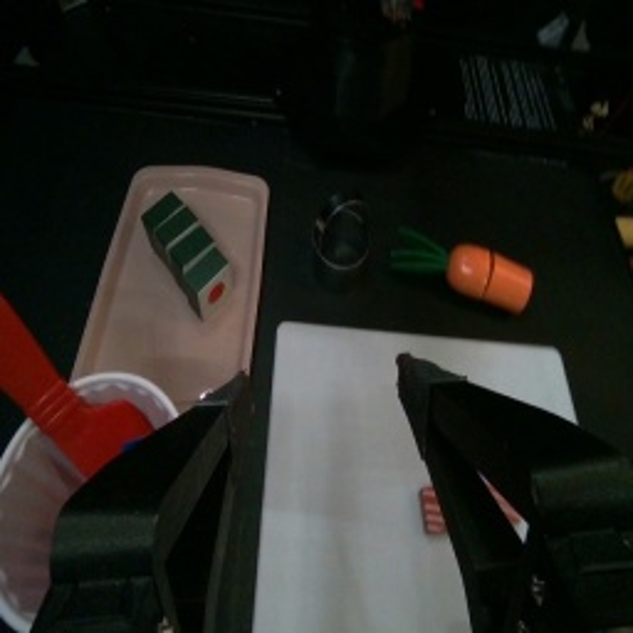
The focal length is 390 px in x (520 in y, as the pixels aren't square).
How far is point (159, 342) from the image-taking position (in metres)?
0.346

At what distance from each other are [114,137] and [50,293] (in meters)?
0.164

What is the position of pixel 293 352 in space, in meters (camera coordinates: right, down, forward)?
(-0.022, 0.022, 0.348)

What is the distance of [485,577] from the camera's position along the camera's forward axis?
0.099 meters

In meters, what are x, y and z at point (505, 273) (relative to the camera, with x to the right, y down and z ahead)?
(0.177, -0.033, 0.363)

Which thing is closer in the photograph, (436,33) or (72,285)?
(72,285)

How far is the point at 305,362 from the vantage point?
0.345 metres

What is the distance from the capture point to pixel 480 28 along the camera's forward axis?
58.3cm

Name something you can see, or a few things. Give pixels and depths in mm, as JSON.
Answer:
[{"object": "carrot", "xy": [485, 268], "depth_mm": 362}]

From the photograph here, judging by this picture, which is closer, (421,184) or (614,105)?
(421,184)

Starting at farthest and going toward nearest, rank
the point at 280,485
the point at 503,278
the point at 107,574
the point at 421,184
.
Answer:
1. the point at 421,184
2. the point at 503,278
3. the point at 280,485
4. the point at 107,574

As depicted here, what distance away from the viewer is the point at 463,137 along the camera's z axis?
0.481m

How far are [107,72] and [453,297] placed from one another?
0.465m

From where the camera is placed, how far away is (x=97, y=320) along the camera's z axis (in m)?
0.344

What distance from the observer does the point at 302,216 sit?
0.417m

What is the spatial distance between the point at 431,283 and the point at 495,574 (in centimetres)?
31.1

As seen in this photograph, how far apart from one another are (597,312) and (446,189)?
18.4 centimetres

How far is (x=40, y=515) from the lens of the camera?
217 millimetres
